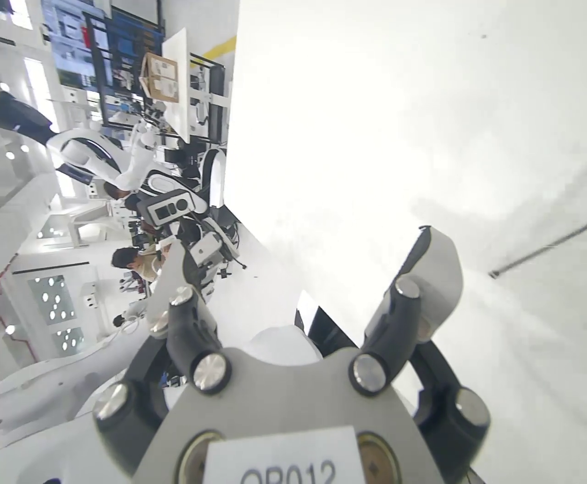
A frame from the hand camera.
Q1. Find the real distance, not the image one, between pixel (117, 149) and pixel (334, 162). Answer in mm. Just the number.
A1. 1677

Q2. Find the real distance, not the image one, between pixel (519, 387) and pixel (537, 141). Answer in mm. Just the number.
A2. 200

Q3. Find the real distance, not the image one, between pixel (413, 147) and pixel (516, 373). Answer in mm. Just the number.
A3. 223

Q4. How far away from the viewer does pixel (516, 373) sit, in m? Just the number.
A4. 0.173

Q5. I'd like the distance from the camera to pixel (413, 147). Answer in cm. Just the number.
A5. 22.0

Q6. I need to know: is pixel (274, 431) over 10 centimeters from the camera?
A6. no

